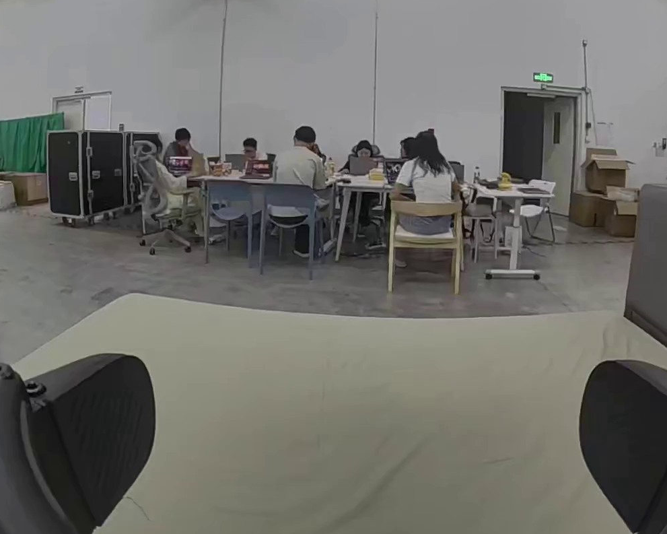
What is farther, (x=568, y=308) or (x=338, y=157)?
(x=338, y=157)

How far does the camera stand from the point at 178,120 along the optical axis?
5.92m

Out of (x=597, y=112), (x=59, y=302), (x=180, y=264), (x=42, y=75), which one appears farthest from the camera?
(x=42, y=75)

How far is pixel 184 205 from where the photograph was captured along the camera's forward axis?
372.9 centimetres

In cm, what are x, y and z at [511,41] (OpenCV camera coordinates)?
(282.9, -348.7, 486.2)

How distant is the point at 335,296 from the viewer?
9.443 feet

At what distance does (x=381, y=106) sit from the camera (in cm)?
544.9

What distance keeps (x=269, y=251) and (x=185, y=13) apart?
15.527ft

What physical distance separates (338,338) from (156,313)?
2.256ft

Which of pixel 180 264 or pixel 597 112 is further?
pixel 597 112

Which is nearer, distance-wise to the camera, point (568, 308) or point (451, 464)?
point (451, 464)

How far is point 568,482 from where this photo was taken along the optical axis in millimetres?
587

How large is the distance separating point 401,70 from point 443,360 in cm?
533.4

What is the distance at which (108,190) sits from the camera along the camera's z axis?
489.2cm

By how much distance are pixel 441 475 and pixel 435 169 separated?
2.46m

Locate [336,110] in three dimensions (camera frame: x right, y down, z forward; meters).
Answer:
(0.018, -2.394, 5.554)

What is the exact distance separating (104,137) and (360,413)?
534.4 cm

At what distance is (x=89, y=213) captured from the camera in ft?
14.86

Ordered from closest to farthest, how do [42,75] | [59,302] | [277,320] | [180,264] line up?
[277,320]
[59,302]
[180,264]
[42,75]

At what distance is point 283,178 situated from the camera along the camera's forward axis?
10.130 ft

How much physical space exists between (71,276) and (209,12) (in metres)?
4.96

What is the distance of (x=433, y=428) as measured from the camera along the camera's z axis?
2.663 ft

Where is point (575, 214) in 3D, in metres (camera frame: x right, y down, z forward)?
(3.893, -0.684, 5.322)
